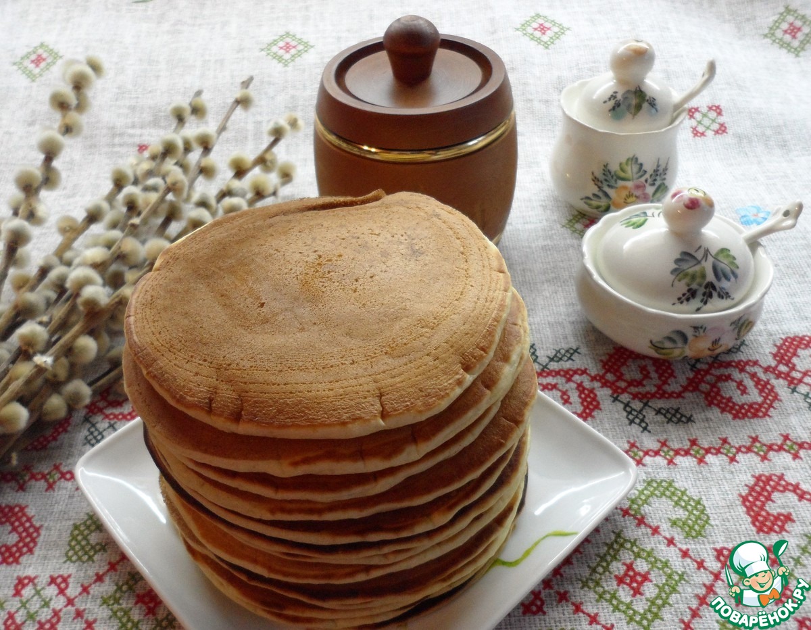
Question: Of the small porcelain bowl seen at (x=661, y=322) and the stack of pancakes, which lies nearer to the camera?
Answer: The stack of pancakes.

Question: Give me the direct distance from the small porcelain bowl seen at (x=661, y=322) to the stack of pancakes seen at (x=335, y=403). Round it.
Answer: About 21 centimetres.

Question: Guess how far pixel (x=784, y=455) is from the lens. Round it.
Answer: About 52 centimetres.

Question: What is the depth value of the ceramic spoon seen at (x=695, y=88)? Round it.
Answer: About 61 centimetres.

Question: What's the depth to pixel (x=135, y=144)? Round it.
Answer: About 71 centimetres.

